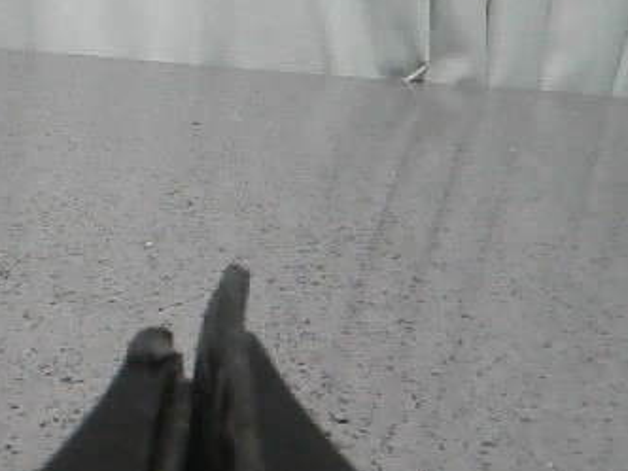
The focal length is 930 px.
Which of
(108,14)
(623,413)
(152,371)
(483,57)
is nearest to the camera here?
(152,371)

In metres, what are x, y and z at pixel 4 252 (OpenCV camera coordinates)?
(-0.132, 0.008, 0.386)

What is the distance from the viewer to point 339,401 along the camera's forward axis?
0.319 meters

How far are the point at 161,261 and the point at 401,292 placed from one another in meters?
0.105

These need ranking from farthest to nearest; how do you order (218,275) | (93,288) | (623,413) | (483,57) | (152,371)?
(483,57) > (218,275) > (93,288) > (623,413) > (152,371)

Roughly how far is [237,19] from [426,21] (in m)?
0.161

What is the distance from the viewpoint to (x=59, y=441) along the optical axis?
0.272 meters

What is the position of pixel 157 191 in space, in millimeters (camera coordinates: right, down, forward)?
(-82, -23, 481)

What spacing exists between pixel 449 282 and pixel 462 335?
0.169ft

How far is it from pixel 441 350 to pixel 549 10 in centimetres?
55.5

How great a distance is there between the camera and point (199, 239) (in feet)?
1.411

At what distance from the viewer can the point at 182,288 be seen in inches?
14.93

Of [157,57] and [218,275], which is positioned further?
[157,57]

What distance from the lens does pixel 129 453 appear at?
0.280ft

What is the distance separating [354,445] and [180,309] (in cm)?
10.0

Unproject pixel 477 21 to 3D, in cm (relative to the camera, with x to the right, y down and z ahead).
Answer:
(14.1, -18.6, 81.9)

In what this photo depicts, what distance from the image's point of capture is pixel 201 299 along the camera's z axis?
0.372 m

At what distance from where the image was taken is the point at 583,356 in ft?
1.240

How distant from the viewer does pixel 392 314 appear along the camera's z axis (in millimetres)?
386

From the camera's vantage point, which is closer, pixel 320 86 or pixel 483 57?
pixel 320 86

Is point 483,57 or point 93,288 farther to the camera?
point 483,57

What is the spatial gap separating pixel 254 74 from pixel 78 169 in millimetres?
303

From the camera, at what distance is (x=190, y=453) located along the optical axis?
0.357 feet
